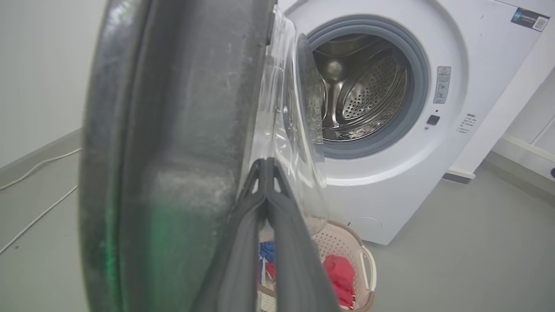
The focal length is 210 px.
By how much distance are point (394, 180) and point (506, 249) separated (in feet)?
2.45

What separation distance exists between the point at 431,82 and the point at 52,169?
127.3 centimetres

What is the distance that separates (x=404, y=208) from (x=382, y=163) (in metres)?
0.17

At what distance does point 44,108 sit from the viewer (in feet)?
2.34

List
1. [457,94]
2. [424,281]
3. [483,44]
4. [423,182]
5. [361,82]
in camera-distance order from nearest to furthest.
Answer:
1. [483,44]
2. [457,94]
3. [423,182]
4. [424,281]
5. [361,82]

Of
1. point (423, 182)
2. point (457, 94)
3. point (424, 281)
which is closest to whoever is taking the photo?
point (457, 94)

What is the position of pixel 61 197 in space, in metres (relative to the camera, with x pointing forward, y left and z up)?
(0.695, 0.727, -0.163)

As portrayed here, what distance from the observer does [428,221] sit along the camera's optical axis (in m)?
0.90

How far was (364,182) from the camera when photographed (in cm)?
60.3

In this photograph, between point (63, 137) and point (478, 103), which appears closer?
point (478, 103)

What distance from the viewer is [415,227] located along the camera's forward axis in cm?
86.0

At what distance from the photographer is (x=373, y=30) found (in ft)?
1.41

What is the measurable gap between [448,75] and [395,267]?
1.987ft

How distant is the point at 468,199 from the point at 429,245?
0.51 m

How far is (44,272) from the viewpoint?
50.5cm

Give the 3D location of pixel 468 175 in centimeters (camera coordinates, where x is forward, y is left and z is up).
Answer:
(117.3, -109.6, -14.9)

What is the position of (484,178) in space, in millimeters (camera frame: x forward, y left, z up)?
(1275, -1301, -182)

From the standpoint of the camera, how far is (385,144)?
0.56 meters

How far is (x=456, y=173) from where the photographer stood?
1169 mm

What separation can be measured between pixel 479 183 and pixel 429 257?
0.84 metres

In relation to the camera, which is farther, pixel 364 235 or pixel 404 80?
pixel 364 235

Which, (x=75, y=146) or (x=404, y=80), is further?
(x=75, y=146)

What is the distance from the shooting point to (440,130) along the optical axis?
507 mm
